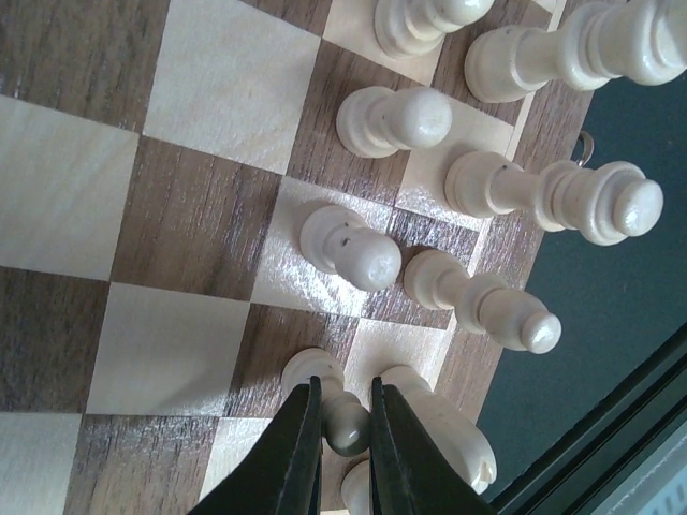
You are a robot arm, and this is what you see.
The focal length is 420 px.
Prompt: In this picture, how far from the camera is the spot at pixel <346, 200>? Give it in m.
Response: 0.102

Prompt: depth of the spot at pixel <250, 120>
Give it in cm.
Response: 8.9

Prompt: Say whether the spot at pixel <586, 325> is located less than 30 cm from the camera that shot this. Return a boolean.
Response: true

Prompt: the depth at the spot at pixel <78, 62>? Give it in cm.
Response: 7.5

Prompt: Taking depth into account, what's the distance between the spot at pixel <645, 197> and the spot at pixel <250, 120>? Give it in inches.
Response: 3.0

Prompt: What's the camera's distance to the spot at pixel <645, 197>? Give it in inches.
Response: 2.8

